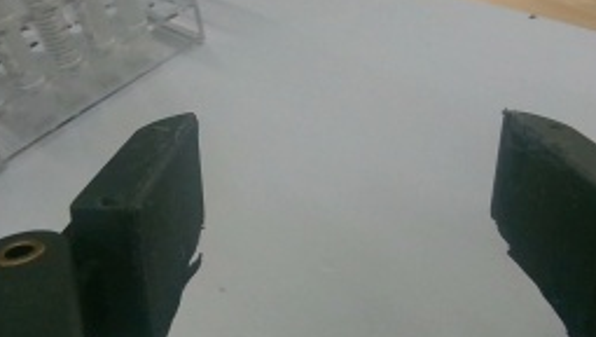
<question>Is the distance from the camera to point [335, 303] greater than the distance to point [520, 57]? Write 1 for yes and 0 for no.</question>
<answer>0</answer>
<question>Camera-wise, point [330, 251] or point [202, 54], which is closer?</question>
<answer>point [330, 251]</answer>
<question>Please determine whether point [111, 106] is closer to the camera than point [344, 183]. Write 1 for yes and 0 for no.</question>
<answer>0</answer>
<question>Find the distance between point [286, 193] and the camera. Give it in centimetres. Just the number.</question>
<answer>25.1</answer>
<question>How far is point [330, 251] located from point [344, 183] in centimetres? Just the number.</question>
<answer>4.1</answer>
